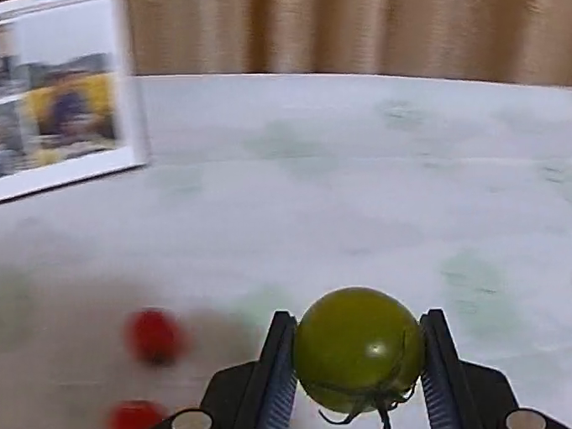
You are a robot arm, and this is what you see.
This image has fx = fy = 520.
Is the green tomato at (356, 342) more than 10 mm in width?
yes
